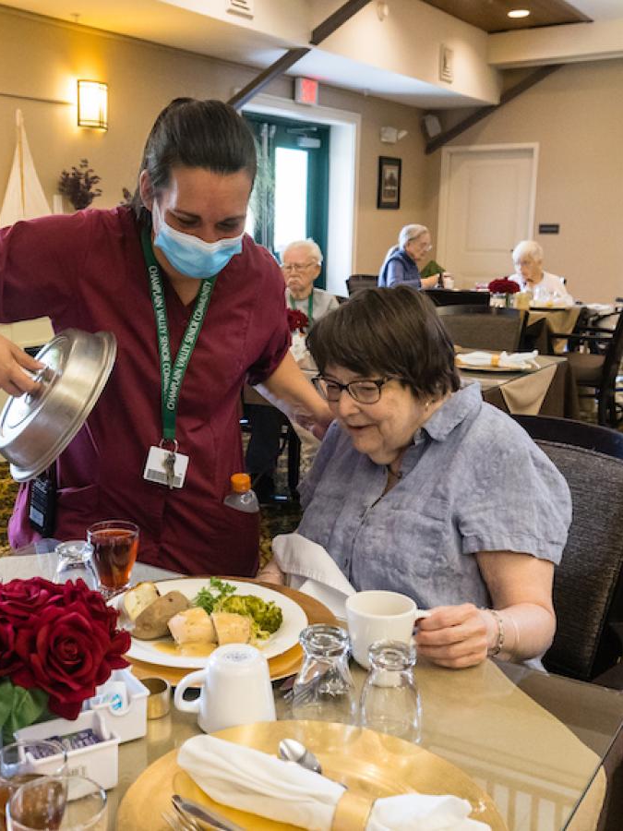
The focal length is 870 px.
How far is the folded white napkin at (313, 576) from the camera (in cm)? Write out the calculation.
Edge pixels: (272, 542), (353, 595)
Actual size ≈ 15.7 cm
Size in the image = √((353 − 272)² + (595 − 542)²) = 97 px
Depth = focal length × actual size ÷ size in the image = 870 × 15.7 ÷ 97 = 140.8 cm
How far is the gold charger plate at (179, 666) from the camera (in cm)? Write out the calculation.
Edge pixels: (129, 658), (337, 621)
Actual size ≈ 26.2 cm
Size in the image = √((337 − 129)² + (658 − 621)²) = 211 px
Depth = focal length × actual size ÷ size in the image = 870 × 26.2 ÷ 211 = 108.0 cm
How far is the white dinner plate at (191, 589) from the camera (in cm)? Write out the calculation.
Edge pixels: (132, 636), (299, 636)
Actual size ≈ 22.3 cm
Size in the image = 299 − 132 = 167 px
Depth = focal length × actual size ÷ size in the image = 870 × 22.3 ÷ 167 = 116.2 cm
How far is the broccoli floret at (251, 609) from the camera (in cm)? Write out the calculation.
Edge pixels: (226, 596), (277, 631)
Actual size ≈ 8.3 cm
Size in the image = √((277 − 226)² + (631 − 596)²) = 62 px
Depth = focal length × actual size ÷ size in the image = 870 × 8.3 ÷ 62 = 116.5 cm
